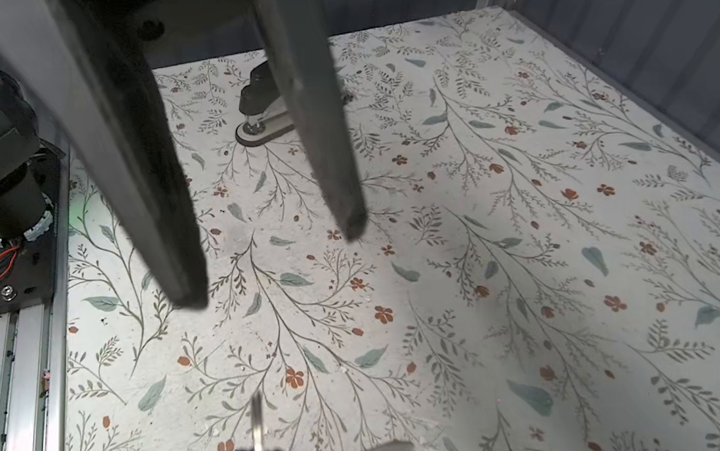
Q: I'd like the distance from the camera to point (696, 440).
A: roughly 37.8 cm
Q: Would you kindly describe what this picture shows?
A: A robot gripper's two dark fingers reach over a white surface with a leaf and flower pattern, with a stapler lying behind them and some machinery at the left edge.
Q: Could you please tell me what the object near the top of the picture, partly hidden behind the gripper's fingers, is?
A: A black stapler
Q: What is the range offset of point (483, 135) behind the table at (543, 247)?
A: roughly 10.5 cm
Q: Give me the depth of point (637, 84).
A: roughly 70.5 cm
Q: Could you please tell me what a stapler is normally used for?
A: It is used to fasten sheets of paper together with staples.
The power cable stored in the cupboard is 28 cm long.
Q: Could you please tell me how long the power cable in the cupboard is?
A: The power cable is 28 cm long.
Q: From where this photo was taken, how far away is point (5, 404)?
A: roughly 30.0 cm
